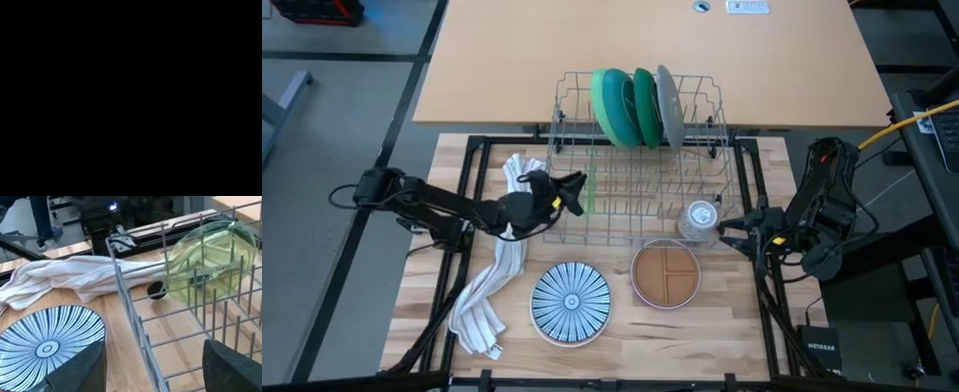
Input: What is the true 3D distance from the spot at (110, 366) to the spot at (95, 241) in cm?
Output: 39.5 cm
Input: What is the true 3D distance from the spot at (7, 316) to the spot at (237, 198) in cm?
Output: 87.4 cm
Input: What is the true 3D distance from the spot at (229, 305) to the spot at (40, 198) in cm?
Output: 244.9 cm
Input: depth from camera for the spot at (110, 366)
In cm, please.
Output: 49.7 cm
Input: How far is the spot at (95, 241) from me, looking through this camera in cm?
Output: 79.0 cm
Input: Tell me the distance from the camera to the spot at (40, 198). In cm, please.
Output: 264.9 cm
